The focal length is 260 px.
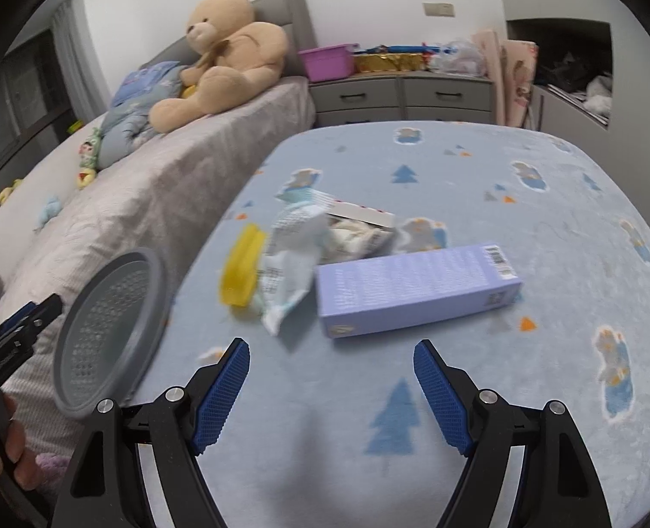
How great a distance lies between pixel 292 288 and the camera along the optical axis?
7.49 inches

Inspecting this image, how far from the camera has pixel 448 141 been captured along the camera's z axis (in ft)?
1.29

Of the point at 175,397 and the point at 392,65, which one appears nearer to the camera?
the point at 175,397

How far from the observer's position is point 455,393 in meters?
0.07

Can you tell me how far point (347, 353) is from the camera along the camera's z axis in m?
0.18

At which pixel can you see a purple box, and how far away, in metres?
(418, 282), 0.167 metres

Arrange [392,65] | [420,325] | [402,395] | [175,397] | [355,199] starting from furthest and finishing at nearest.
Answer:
[392,65] > [355,199] > [420,325] > [402,395] > [175,397]

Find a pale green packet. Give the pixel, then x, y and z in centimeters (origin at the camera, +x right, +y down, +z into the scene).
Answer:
(289, 265), at (-2.6, 0.1, 19.0)

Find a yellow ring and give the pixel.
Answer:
(241, 265)

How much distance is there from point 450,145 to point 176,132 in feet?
3.23

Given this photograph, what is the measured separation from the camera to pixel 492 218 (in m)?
0.24

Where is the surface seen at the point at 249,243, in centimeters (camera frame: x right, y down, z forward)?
(-6.0, -1.6, 20.3)

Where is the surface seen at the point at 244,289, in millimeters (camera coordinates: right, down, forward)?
(-63, 20, 199)

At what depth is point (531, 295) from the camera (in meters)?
0.17

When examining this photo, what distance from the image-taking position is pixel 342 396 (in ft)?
0.53

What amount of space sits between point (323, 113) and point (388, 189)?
1.16m

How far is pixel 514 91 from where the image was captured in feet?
2.83

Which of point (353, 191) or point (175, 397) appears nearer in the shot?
point (175, 397)

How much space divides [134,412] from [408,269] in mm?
175

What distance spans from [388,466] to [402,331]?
99mm
